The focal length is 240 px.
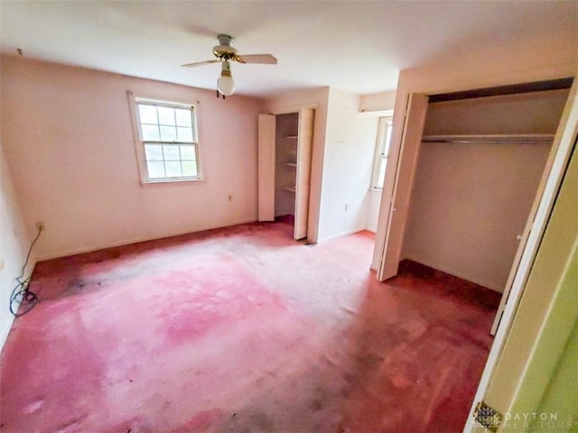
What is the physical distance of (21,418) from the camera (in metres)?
1.39

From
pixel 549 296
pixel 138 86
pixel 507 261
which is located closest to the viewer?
pixel 549 296

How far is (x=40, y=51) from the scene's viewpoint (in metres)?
2.39

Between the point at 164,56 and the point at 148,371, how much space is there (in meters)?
2.80

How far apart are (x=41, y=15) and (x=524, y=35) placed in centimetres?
341

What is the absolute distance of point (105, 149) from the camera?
10.7ft

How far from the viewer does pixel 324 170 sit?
3.64m

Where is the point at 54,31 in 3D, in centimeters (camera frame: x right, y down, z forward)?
(-186, -148, 194)

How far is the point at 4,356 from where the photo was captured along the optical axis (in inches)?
69.1

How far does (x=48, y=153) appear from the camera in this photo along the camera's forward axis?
2924mm

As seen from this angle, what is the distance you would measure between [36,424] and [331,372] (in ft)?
5.74

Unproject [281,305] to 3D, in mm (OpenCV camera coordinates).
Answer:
(-76, 885, 2426)

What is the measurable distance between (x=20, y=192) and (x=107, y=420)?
115 inches

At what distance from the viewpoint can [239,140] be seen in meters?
4.42

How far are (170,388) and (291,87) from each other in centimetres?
367

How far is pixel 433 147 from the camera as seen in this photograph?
302 centimetres

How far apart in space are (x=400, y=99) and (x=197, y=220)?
3552mm

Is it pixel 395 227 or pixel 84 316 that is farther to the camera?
pixel 395 227

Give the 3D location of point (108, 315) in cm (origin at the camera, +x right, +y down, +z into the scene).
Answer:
(-163, 89, 221)

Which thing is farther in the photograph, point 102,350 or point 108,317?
point 108,317

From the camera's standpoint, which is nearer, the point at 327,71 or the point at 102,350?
the point at 102,350

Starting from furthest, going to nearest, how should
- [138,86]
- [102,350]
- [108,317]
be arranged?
1. [138,86]
2. [108,317]
3. [102,350]

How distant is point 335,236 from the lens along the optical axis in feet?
13.8
